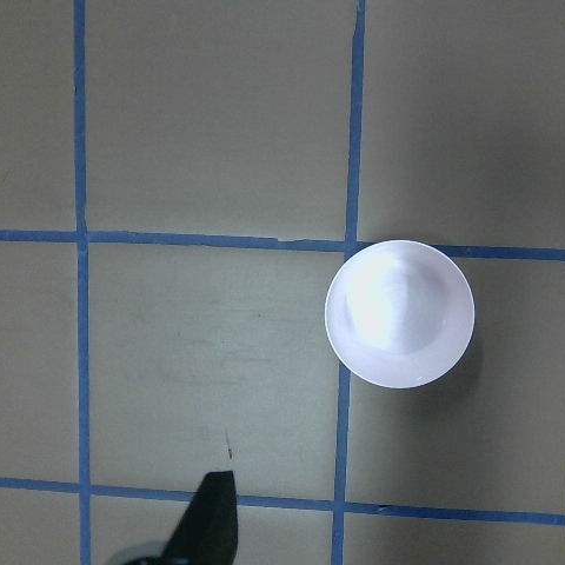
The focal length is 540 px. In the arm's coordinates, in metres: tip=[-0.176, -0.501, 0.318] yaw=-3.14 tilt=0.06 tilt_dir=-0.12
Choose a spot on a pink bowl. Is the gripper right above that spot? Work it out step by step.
Pink bowl: at (399, 311)
Going straight down, the gripper lands at: (391, 315)
Gap right in the picture ≈ 0.006 m
Gap up in the picture ≈ 0.003 m
Picture right, in the arm's axes = (cos(yaw), sin(yaw)) = (cos(-3.14), sin(-3.14)) = (-1.000, -0.002)
Picture up, in the arm's axes = (-sin(yaw), cos(yaw)) = (0.002, -1.000)
Move = gap right * picture right + gap up * picture up = 0.006 * (-1.000, -0.002) + 0.003 * (0.002, -1.000) = (-0.006, -0.003) m
New position = tip + move = (-0.176, -0.501) + (-0.006, -0.003) = (-0.182, -0.504) m
Distance to move = sqrt((-0.006)^2 + (-0.003)^2) = 0.007 m
Lined up (within 0.02 m)? 0.007 < 0.02, so yes
